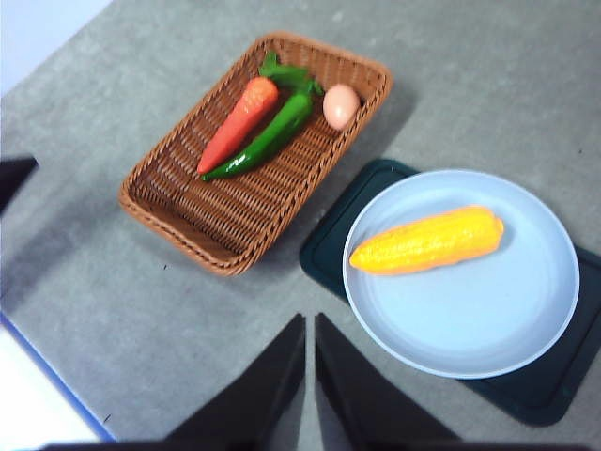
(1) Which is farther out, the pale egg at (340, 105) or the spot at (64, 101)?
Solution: spot at (64, 101)
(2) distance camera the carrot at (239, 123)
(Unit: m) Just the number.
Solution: 0.508
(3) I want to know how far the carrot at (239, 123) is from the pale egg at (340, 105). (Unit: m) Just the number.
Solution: 0.124
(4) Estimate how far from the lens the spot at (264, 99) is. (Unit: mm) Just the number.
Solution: 511
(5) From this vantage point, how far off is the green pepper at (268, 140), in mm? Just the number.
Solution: 488
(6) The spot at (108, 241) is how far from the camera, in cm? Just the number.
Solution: 51.3
